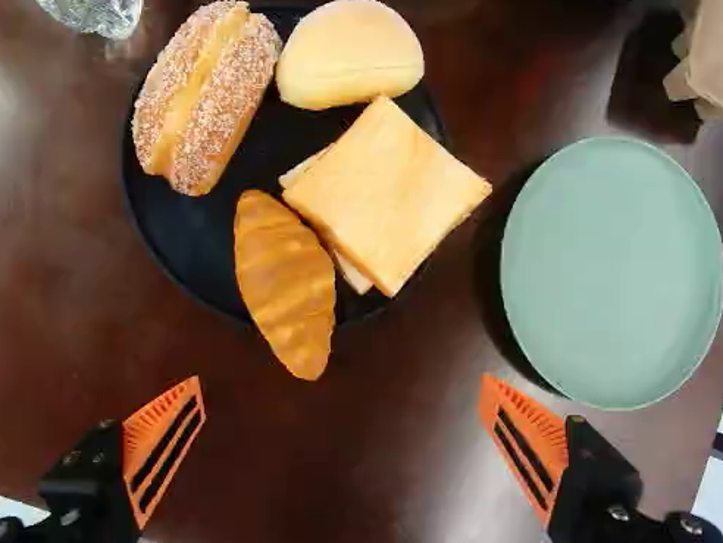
Question: Would you mind estimating how wide the croissant seen at (284,284) is? A rough figure will do. Tell me briefly.
Answer: Close to 64 millimeters.

Question: Could you estimate how far the black plate seen at (187,234) is from the camera? A rough figure will do. Tell me briefly.
Answer: Close to 263 millimeters.

Question: Tell which is farther away: the green plate seen at (613,277) or the croissant seen at (284,284). Tell me briefly.
Answer: The farther one is the green plate.

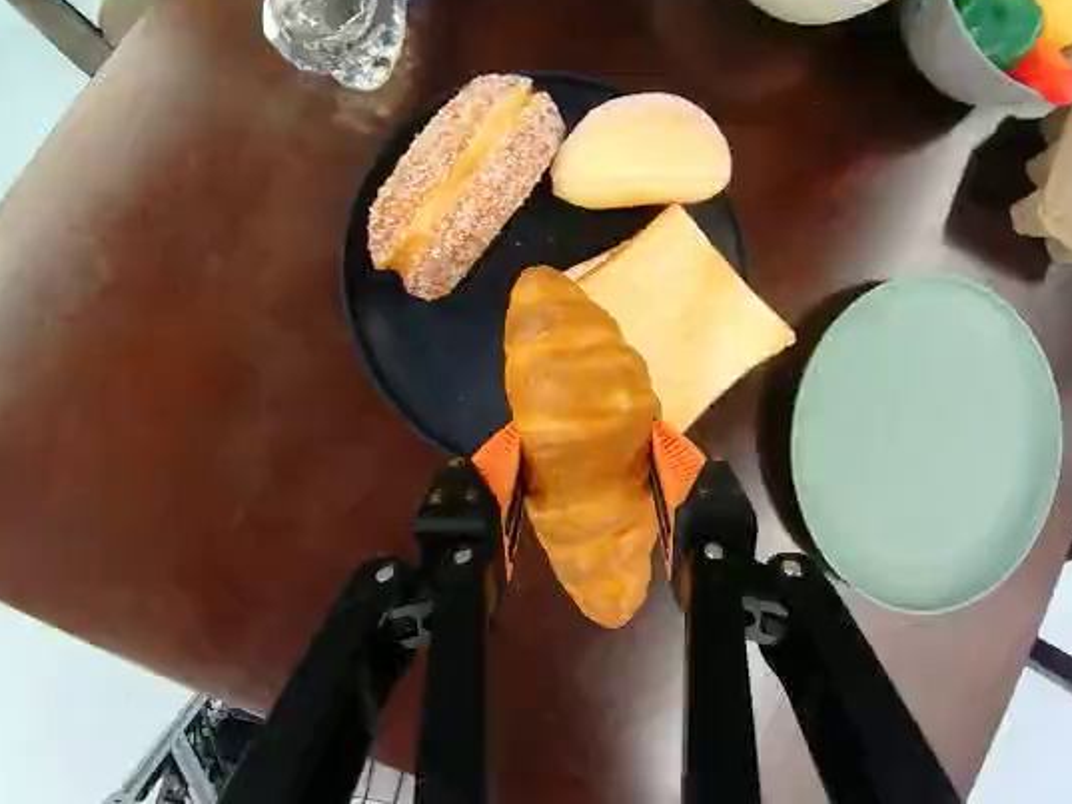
Question: Could you estimate how far the sugared roll seen at (466,186) is from the camera? A rough figure will do. Tell me briefly.
Answer: Close to 240 millimeters.

Question: Tell which is farther away: the croissant seen at (581,425) or the black plate seen at (404,352). Tell me briefly.
Answer: The farther one is the black plate.

